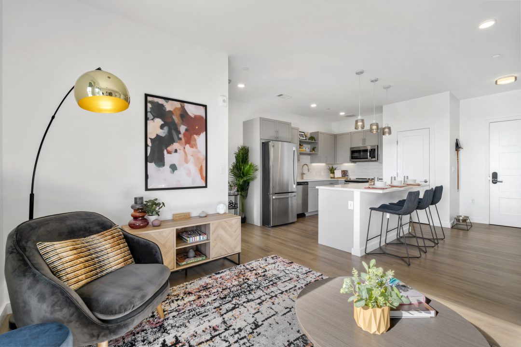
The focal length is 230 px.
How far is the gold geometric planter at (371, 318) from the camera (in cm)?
112.7
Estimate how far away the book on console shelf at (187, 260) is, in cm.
268.0
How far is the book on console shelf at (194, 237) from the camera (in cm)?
274.0
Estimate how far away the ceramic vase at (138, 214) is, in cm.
239.5
